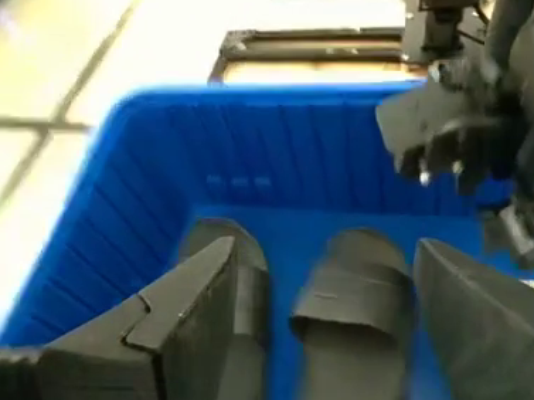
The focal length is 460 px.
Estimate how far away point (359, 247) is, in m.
0.448
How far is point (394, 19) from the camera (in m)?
0.816
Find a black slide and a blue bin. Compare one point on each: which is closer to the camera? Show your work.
Black slide: at (353, 318), depth ~ 37.5 cm
Blue bin: at (265, 156), depth ~ 53.0 cm
Comparison: 37.5 < 53.0
Closer to the camera: black slide
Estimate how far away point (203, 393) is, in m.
0.079
